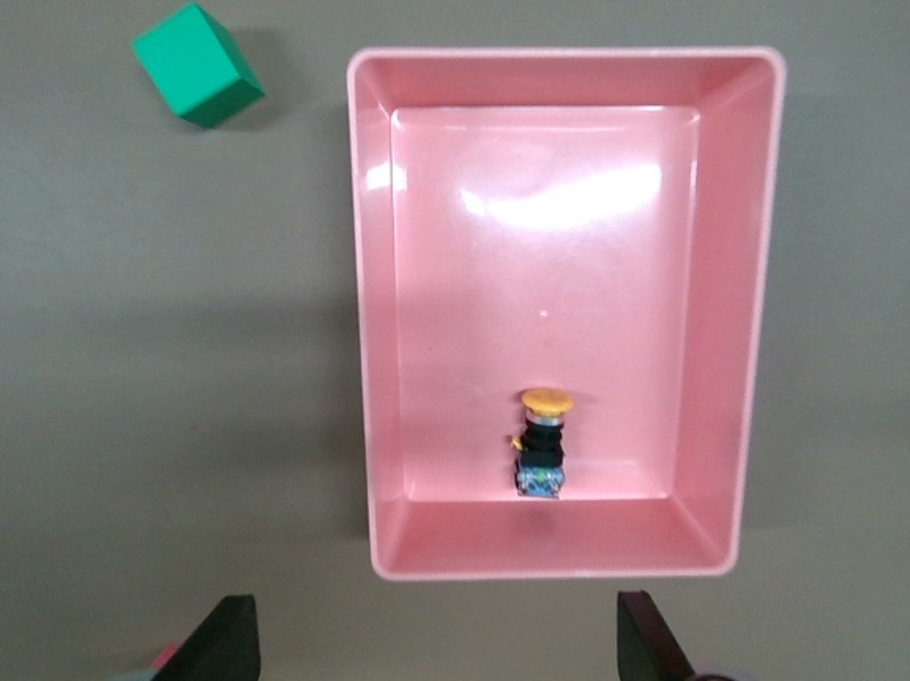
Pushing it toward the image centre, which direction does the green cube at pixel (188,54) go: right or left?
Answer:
Right
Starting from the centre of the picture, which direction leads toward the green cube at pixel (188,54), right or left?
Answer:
Left
